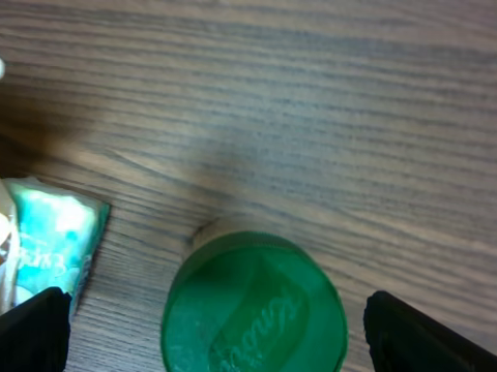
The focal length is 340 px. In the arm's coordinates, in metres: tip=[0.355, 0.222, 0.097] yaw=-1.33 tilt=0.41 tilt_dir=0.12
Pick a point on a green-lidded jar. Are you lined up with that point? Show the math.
Green-lidded jar: at (255, 319)
Where the gripper would land: (222, 290)
Offset right in the picture ≈ 0.010 m
Offset up in the picture ≈ -0.010 m
Picture right, in the arm's axes = (cos(yaw), sin(yaw)) = (cos(-1.33), sin(-1.33)) = (0.238, -0.971)
Picture up, in the arm's axes = (-sin(yaw), cos(yaw)) = (0.971, 0.238)
Move = offset right · picture right + offset up · picture up = 0.010 · (0.238, -0.971) + (-0.010) · (0.971, 0.238) = (-0.007, -0.012) m
Goal = tip + move = (0.355, 0.222) + (-0.007, -0.012) = (0.348, 0.210) m
Distance to move = √((-0.007)² + (-0.012)²) = 0.014 m
Lined up (within 0.02 m)? 0.014 < 0.02, so yes
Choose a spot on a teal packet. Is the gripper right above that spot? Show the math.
Teal packet: at (61, 216)
Where the gripper would land: (222, 290)
Offset right in the picture ≈ -0.079 m
Offset up in the picture ≈ 0.017 m
Picture right, in the arm's axes = (cos(yaw), sin(yaw)) = (cos(-1.33), sin(-1.33)) = (0.238, -0.971)
Picture up, in the arm's axes = (-sin(yaw), cos(yaw)) = (0.971, 0.238)
Move = offset right · picture right + offset up · picture up = -0.079 · (0.238, -0.971) + 0.017 · (0.971, 0.238) = (-0.002, 0.081) m
Goal = tip + move = (0.355, 0.222) + (-0.002, 0.081) = (0.353, 0.303) m
Distance to move = √((-0.002)² + 0.081²) = 0.081 m
Lined up (within 0.02 m)? 0.081 ≥ 0.02, so no
